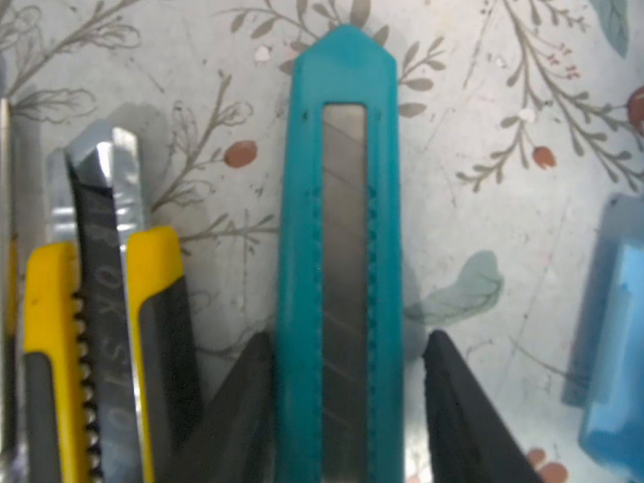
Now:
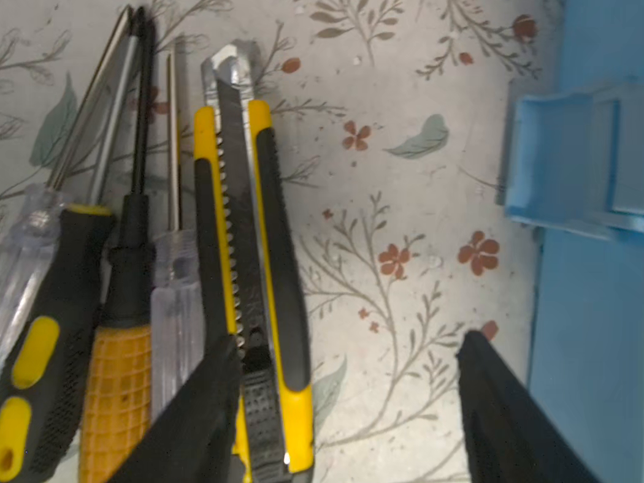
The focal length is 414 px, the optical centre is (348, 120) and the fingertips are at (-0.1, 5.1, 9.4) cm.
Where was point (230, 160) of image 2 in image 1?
[101, 338]
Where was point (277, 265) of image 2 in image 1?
out of view
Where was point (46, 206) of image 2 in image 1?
out of view
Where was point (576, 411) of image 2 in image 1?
out of view
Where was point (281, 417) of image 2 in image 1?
out of view
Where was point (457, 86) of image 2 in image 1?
[524, 203]
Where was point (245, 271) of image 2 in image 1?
out of view
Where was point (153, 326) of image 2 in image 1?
out of view
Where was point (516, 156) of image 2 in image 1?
[614, 347]
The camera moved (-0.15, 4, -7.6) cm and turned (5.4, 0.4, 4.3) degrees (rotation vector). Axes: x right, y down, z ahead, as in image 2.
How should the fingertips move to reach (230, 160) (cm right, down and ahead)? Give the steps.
Match in image 1: (101, 338)
Lens distortion: small
Without the rotation = (101, 338) rotated by (-5.4, -0.4, -4.3) degrees = (102, 411)
Disparity in y = 411 − 160 = 251 px
Pixels from centre = 411 − 120 = 291 px
Depth = (focal length × move down − pixels from centre × move ahead) / disparity = (414 × 4 − 291 × (-7.6)) / 251 = (1656 − (-2211.6)) / 251 = 3867.6 / 251 = 15.4 cm
Right of the camera = (x − centre x) × depth / focal length = (230 − 348) × 15.4 / 414 = -4.4 cm
Down from the camera = (y − centre y) × depth / focal length = (160 − 120) × 15.4 / 414 = 1.5 cm
From the fingertips = (right, down, depth) − fingertips = (-4.4, 1.5, 15.4) − (-0.1, 5.1, 9.4) = (-4.3, -3.6, 6.0) cm
Would the fingertips close on that exact spot? no
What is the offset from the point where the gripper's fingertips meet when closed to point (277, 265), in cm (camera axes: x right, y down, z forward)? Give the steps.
Match in image 1: out of view, so can't triangulate
Estimated depth ≈ 15.2 cm
Right of the camera ≈ -2.6 cm
Down from the camera ≈ 5.0 cm
From the fingertips = (right, down, depth) − fingertips = (-2.6, 5.0, 15.2) − (-0.1, 5.1, 9.4) = (-2.5, -0.1, 5.8) cm
Would the fingertips close on that exact spot? no
